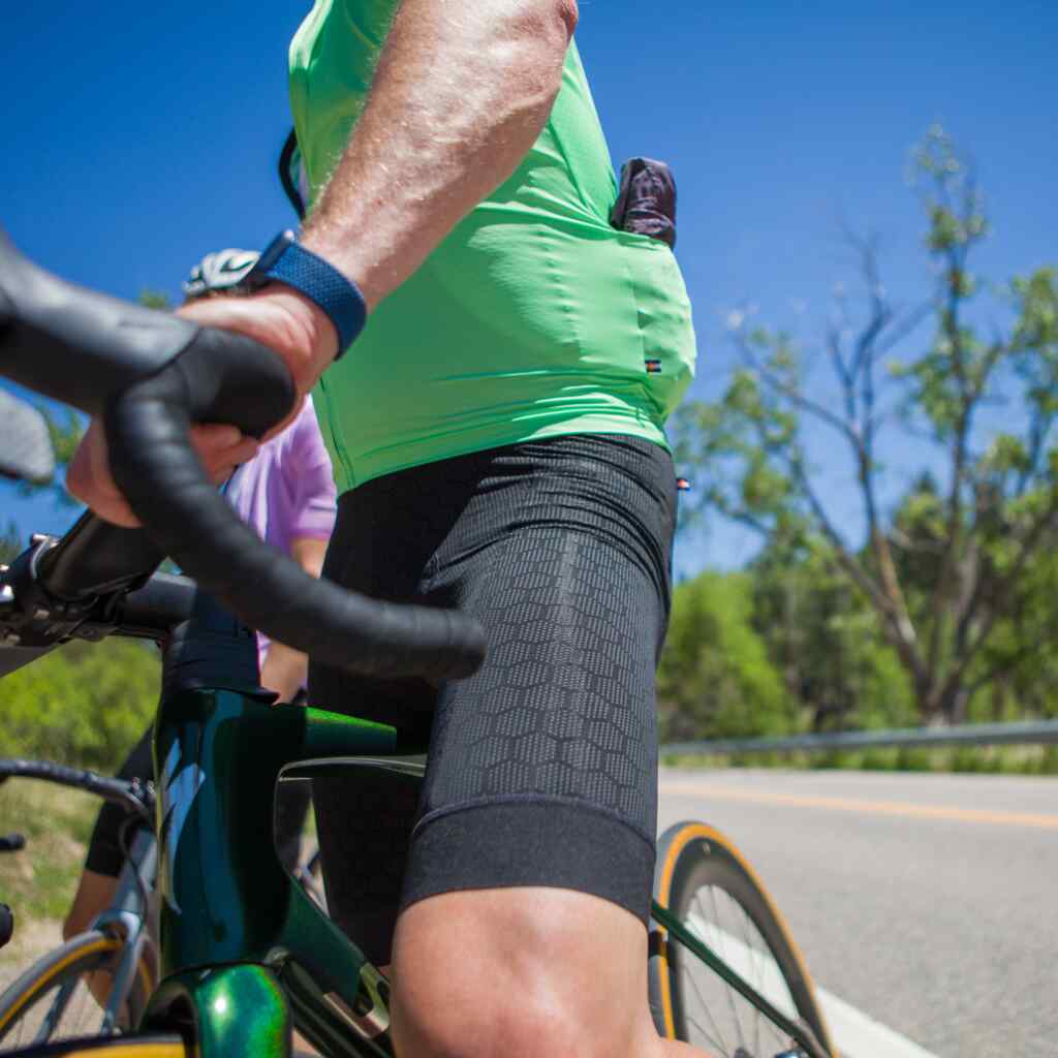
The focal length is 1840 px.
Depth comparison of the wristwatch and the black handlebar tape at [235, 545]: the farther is the wristwatch.
